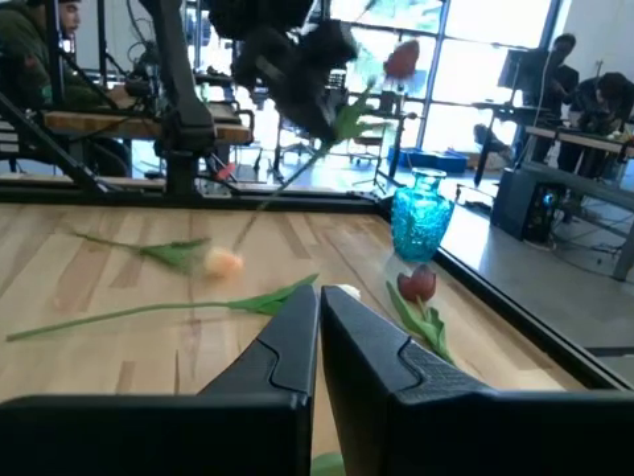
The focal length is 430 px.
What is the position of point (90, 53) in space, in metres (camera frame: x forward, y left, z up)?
(2.467, 1.364, 1.110)

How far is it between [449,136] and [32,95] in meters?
4.423

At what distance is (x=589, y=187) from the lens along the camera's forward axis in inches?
123.01

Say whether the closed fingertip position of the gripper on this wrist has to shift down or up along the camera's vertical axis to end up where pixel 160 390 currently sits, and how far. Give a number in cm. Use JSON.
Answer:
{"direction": "down", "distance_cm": 9.9}

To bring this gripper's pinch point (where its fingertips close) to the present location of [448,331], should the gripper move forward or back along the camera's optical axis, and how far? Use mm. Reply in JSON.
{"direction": "forward", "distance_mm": 353}

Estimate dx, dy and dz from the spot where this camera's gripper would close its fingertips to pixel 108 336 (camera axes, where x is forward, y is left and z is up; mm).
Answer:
(262, 189, -71)

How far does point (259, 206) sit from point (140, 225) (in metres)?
0.207

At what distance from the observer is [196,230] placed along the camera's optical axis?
2.077 ft

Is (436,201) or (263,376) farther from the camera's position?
(436,201)

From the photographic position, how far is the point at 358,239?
2.237 ft

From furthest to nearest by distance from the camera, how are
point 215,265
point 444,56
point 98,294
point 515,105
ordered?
point 444,56 → point 515,105 → point 215,265 → point 98,294

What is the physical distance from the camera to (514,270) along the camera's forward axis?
2885 millimetres

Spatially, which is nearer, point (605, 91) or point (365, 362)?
point (365, 362)

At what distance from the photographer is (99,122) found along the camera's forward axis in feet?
5.115

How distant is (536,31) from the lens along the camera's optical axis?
4.671 meters

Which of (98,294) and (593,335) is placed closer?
(98,294)

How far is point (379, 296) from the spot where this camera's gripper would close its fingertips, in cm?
41.3

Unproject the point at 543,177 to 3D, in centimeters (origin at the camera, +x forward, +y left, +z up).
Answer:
(333.4, -169.0, 45.2)

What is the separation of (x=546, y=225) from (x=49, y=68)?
11.225ft

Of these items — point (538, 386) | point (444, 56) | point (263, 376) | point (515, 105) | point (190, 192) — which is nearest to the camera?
point (263, 376)

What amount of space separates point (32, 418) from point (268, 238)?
612 mm

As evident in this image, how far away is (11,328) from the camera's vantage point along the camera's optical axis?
0.362 metres

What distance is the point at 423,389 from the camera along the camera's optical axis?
0.060m

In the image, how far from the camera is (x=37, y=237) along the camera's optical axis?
1.780ft

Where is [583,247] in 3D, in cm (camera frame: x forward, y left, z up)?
(337.0, -199.5, -7.3)

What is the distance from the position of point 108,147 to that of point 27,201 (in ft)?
3.795
